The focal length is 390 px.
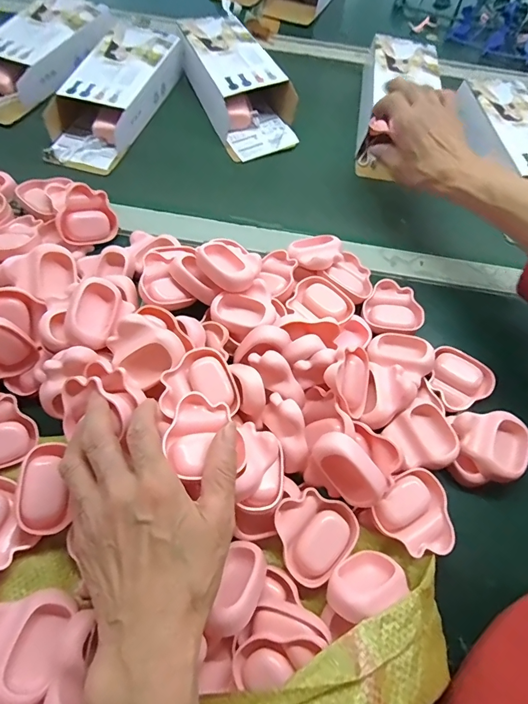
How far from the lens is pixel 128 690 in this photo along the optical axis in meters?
0.190

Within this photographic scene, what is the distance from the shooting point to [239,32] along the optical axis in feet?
1.886

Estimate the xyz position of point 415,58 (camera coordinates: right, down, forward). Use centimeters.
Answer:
(22.1, -42.7, 57.0)

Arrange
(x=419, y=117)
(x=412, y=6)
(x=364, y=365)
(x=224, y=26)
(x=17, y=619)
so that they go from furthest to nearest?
1. (x=412, y=6)
2. (x=224, y=26)
3. (x=419, y=117)
4. (x=364, y=365)
5. (x=17, y=619)

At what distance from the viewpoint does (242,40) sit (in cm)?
56.2

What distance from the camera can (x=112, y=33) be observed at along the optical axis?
549 mm

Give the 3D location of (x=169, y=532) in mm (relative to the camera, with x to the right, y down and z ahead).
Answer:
(-54, 103, 224)

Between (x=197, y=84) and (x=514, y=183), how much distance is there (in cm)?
45.7

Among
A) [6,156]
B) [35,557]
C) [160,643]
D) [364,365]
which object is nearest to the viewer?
[160,643]

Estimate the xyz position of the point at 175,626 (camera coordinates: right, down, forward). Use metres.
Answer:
(-0.046, 0.142, 0.203)

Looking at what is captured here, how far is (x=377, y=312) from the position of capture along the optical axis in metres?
0.417

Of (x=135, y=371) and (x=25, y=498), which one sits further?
(x=135, y=371)

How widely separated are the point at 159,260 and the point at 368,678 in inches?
14.34

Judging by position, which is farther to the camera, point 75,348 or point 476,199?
point 476,199

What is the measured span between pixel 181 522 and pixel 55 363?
0.174m

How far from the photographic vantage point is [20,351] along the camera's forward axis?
34.3 centimetres

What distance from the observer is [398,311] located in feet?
1.362

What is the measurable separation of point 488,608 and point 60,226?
0.528m

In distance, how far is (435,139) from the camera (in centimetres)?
40.3

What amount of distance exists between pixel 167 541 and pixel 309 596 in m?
0.134

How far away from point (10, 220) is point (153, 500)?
0.382 metres

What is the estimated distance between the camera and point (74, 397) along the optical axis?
0.311 m

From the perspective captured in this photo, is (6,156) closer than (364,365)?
No
